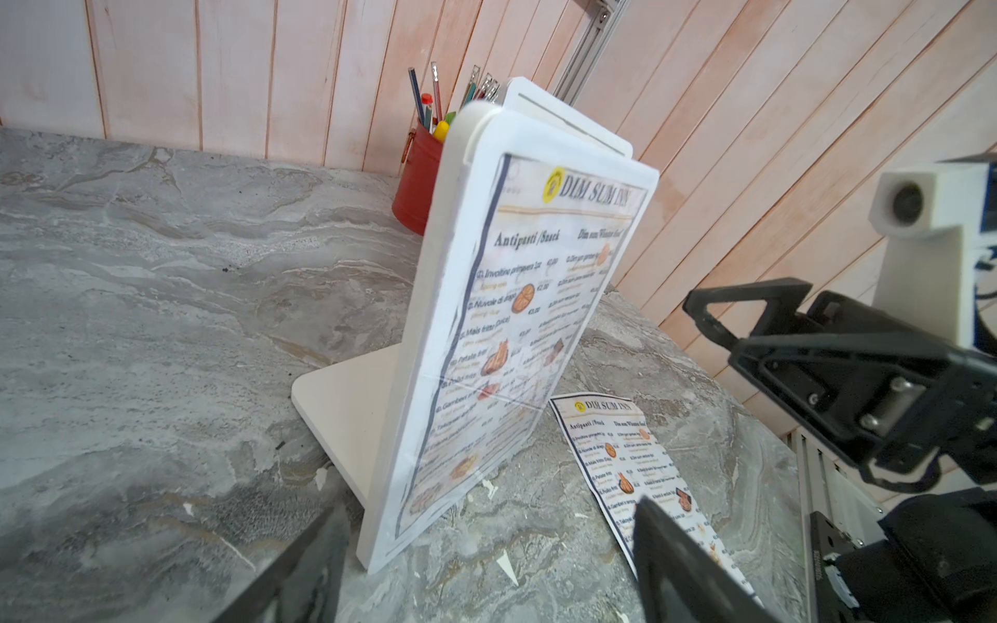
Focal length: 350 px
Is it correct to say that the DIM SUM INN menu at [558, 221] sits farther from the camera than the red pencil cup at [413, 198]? No.
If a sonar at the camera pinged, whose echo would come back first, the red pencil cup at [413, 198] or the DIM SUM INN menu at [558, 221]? The DIM SUM INN menu.
